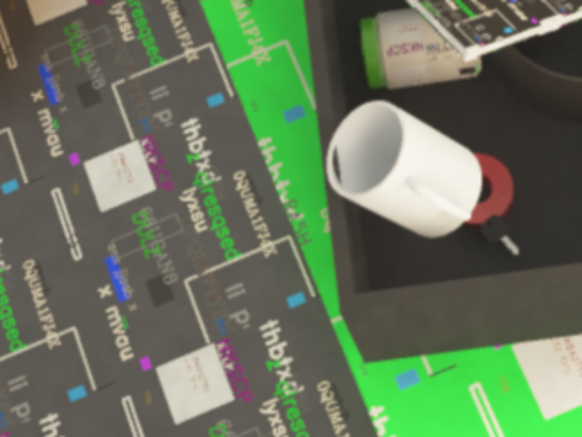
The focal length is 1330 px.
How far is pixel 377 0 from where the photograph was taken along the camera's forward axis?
1.400 metres

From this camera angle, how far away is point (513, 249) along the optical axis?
50.56 inches

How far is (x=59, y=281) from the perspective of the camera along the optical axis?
2.210 meters

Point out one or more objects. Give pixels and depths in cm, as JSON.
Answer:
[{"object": "mug", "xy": [416, 176], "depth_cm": 108.2}]

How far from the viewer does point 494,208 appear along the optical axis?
1.297 meters

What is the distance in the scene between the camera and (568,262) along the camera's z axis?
129.1 centimetres

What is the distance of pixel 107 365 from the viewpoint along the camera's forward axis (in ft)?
7.078

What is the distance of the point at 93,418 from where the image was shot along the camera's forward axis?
7.006 ft

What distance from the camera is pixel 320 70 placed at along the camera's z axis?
1.150 metres

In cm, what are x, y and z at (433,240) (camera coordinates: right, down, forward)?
(14.1, 2.2, 131.7)
